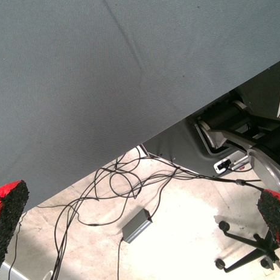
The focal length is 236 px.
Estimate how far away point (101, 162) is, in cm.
26.1
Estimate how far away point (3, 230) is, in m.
0.077
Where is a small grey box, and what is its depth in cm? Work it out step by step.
Location: (136, 226)
Edge pixels: (121, 240), (149, 212)
Apparent size = √((149 − 121)² + (240 − 212)²) = 40 px
Real size ≈ 25.2 cm
Distance = focal length × real size ÷ apparent size = 236 × 25.2 ÷ 40 = 148.7 cm
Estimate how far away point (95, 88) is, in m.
0.226
